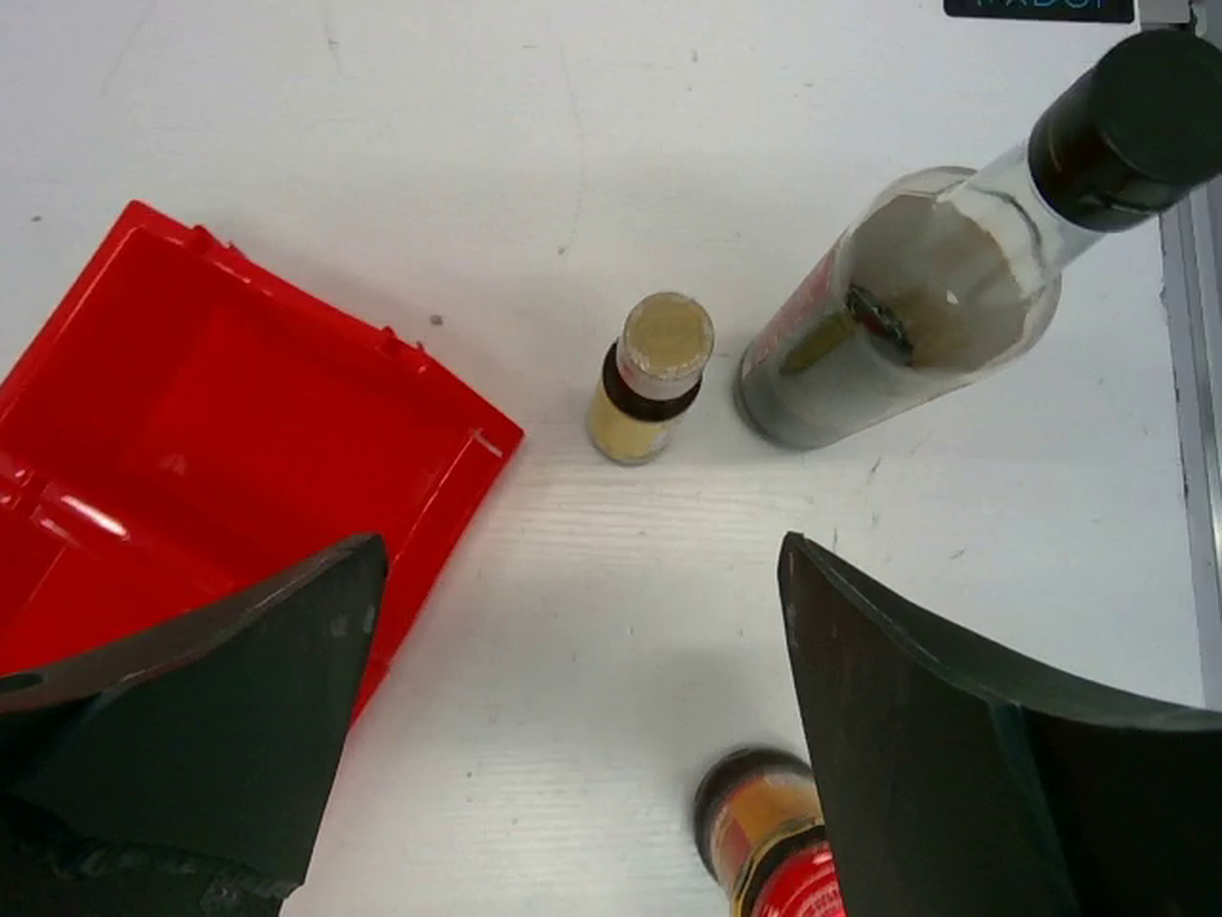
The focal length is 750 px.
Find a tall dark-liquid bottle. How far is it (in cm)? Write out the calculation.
Pixel: (898, 306)
Endpoints: (941, 166), (1044, 332)
Size in pixels = √((1044 - 941)² + (332 - 166)²) = 195 px
Physical size ≈ 5.4 cm
Distance from the camera = focal length × physical size / size in pixels = 750 × 5.4 / 195 = 20.8 cm
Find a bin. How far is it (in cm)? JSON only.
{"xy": [209, 440], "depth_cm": 36.2}
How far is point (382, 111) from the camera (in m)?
0.39
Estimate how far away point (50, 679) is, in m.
0.08
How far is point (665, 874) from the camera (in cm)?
35.2
